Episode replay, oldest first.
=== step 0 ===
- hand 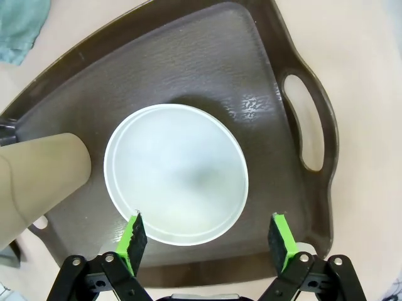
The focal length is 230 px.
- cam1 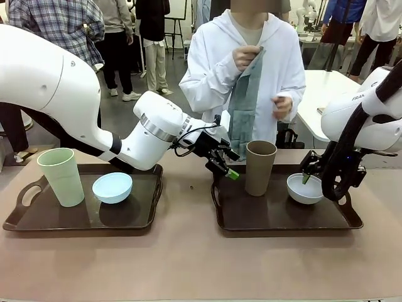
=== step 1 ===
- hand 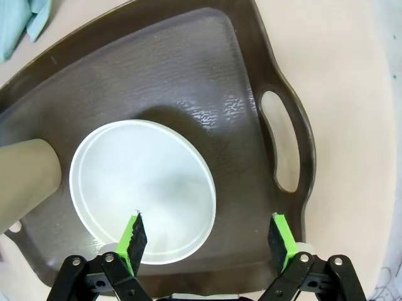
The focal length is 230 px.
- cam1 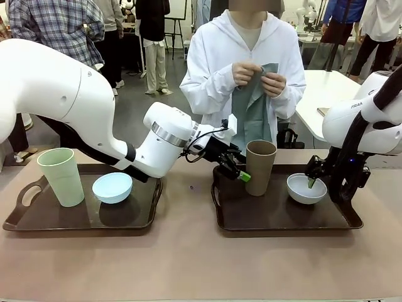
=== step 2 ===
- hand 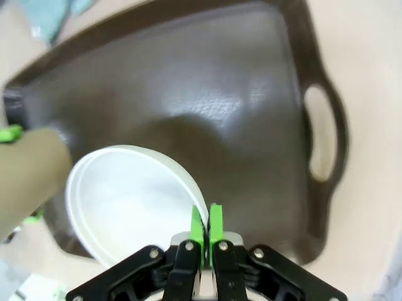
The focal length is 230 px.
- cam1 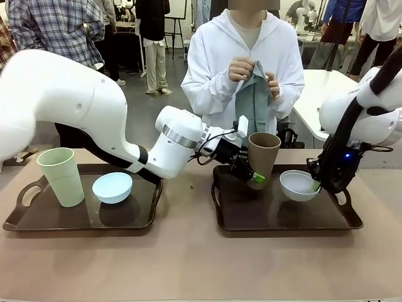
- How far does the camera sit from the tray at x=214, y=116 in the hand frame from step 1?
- About 18.5 cm.
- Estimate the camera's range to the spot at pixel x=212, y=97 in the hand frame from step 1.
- About 18.1 cm.
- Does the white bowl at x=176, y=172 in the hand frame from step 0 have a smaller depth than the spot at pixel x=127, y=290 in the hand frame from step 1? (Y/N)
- N.
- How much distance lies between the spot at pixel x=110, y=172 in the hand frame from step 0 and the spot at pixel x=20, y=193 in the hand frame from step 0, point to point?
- About 8.2 cm.
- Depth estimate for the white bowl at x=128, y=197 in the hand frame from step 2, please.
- About 17.6 cm.
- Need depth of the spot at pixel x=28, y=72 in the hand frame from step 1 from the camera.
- About 17.5 cm.
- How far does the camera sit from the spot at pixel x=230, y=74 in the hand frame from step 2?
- About 18.9 cm.
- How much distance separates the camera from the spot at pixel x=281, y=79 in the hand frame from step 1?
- About 14.8 cm.
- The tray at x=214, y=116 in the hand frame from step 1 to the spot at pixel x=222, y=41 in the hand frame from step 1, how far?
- About 6.3 cm.
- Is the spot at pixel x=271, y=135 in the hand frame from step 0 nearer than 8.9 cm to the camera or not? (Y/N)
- N.
